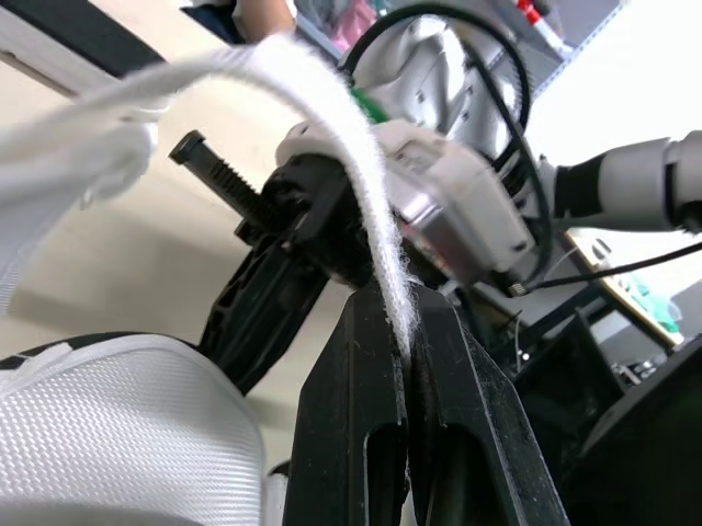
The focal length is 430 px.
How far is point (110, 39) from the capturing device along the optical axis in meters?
0.295

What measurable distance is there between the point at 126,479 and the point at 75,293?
10.8 cm

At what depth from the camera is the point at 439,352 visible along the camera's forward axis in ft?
0.216

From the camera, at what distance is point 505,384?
66 mm

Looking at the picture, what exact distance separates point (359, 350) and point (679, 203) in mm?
294

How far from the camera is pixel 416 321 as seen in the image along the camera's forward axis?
0.072 metres

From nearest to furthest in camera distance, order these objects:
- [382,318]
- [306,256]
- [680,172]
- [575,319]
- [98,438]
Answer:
[382,318], [98,438], [306,256], [680,172], [575,319]

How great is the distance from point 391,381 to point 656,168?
30.5 centimetres

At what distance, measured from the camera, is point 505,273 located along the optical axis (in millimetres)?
153

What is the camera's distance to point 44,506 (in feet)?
0.297

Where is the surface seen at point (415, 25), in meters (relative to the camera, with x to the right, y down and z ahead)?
(0.027, -0.104, 0.186)

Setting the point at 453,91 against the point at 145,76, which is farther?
the point at 453,91

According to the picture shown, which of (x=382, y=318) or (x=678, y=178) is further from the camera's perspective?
(x=678, y=178)

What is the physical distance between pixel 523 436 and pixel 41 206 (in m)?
0.110

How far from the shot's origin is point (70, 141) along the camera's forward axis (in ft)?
0.282

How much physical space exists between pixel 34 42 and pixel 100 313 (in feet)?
0.629

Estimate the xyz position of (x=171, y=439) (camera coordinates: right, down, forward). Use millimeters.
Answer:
(-51, 49, 119)

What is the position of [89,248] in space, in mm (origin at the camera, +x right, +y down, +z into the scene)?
(-126, -8, 203)

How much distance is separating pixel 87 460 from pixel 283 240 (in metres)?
0.092

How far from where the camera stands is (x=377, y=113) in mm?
177

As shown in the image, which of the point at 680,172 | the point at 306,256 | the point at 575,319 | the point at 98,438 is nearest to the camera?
the point at 98,438

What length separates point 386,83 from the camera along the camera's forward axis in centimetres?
18.1

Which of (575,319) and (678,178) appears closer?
(678,178)
